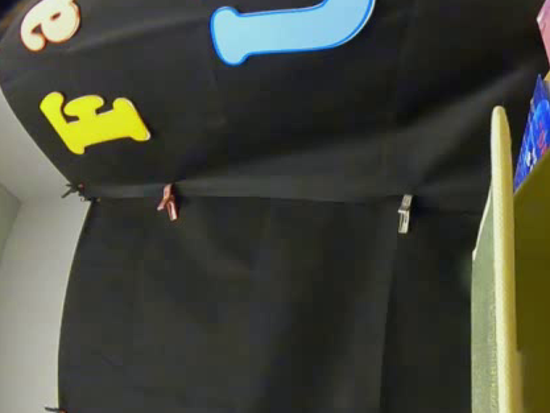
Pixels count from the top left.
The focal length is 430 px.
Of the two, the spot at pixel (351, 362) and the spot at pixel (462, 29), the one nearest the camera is the spot at pixel (462, 29).
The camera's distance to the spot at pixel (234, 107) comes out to 1.037 m.
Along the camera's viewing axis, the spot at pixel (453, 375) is 0.900 m out.
